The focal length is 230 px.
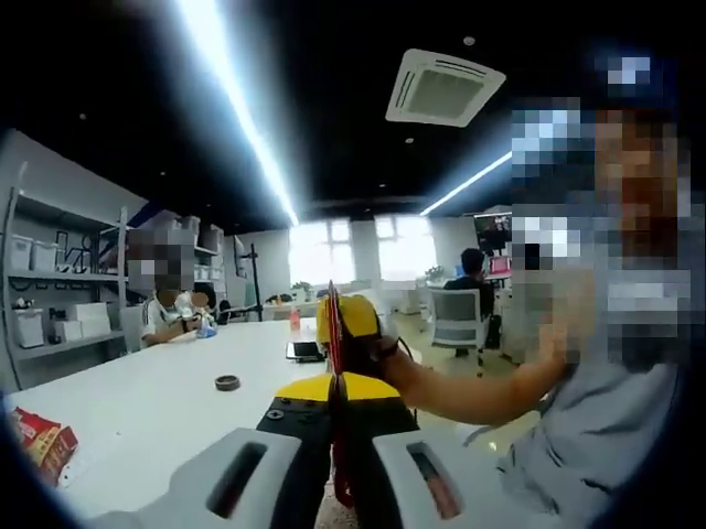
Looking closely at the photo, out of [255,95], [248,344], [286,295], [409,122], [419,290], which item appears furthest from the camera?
[419,290]

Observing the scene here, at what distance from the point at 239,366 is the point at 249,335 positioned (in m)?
0.593

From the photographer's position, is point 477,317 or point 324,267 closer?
point 477,317

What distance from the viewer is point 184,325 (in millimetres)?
1266

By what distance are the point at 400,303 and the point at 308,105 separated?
14.614ft

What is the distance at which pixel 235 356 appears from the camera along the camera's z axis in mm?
893

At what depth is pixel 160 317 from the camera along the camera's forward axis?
118.7cm

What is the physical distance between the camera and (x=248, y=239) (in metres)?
5.393

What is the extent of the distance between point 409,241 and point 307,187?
9.791 feet

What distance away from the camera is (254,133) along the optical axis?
1.857 m

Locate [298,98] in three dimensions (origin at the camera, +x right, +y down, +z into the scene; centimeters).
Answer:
(-44.3, -157.0, 173.3)

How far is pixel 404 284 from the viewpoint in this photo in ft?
17.158

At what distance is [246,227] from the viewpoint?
199.74 inches

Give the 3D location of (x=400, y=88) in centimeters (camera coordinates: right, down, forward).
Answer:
(45.8, -147.2, 147.3)

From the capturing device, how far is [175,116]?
4.707 feet

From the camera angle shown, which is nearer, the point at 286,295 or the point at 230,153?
the point at 230,153

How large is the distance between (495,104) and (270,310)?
3788 mm

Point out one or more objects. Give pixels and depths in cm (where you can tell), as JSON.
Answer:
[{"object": "white table", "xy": [167, 408]}, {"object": "phone", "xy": [303, 351], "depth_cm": 83.3}, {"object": "thin red coffee pouch", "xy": [332, 331]}, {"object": "small black ring", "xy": [226, 384]}, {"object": "bottle", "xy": [292, 322], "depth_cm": 144.0}]
